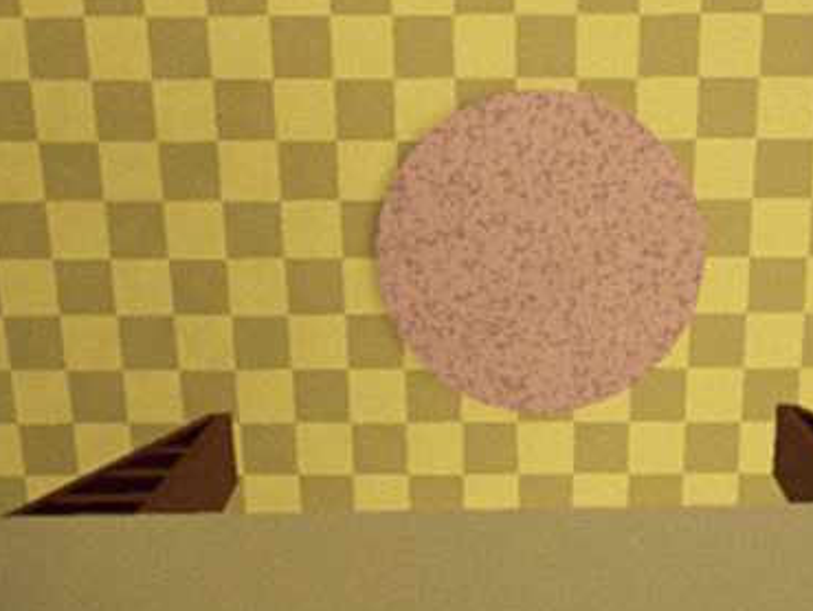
How much left-right adjustment before the fingers are lined up with the coaster at <541, 251>?
right 1.1 cm
Figure out whether the point at <451, 396> lies left or right of the hand.
left
What is the lateral distance, with direction, from the gripper tips to the point at <803, 335>?
right 8.7 cm
